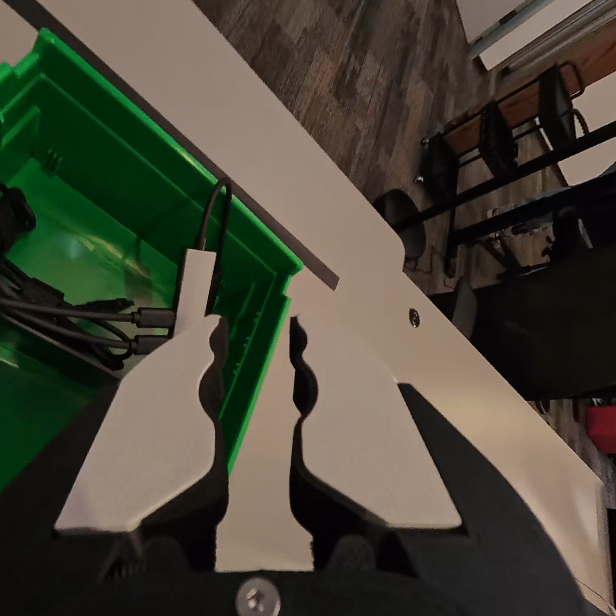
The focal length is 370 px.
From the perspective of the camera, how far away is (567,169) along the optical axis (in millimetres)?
4819

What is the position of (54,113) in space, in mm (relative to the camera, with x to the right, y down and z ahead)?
(-166, -124, 235)

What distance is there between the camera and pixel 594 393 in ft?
9.411

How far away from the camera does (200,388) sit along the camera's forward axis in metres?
0.090

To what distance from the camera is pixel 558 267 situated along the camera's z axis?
103.7cm

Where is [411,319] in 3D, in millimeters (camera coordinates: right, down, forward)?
(173, 25, 678)

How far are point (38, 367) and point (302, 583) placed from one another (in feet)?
0.867

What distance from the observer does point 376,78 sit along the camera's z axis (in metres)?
2.314

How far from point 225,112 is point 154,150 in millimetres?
209

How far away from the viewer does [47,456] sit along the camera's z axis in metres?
0.067

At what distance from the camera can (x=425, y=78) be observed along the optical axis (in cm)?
280.4

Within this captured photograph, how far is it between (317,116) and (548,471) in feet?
5.337

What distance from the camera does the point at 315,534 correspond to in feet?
0.240

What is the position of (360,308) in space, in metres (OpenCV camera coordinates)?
(0.067, 0.004, 0.526)

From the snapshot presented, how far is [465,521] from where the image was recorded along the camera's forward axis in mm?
65
